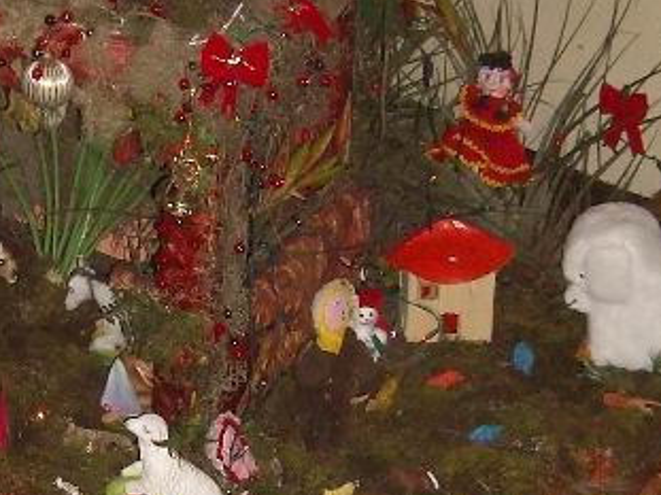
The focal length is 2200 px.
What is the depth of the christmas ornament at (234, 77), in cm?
338.0
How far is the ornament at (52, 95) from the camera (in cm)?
348.0
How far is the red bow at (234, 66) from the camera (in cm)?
338.0
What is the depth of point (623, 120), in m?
4.558
